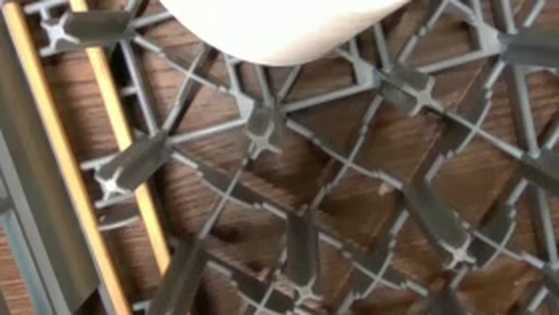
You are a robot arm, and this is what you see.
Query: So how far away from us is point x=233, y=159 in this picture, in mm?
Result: 298 mm
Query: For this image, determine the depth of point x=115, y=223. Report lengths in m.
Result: 0.282 m
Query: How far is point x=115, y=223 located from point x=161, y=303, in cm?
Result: 6.3 cm
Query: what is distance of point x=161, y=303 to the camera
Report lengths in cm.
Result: 23.2 cm
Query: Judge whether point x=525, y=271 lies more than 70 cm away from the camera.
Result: no
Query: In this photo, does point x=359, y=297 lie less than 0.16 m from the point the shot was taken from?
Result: no
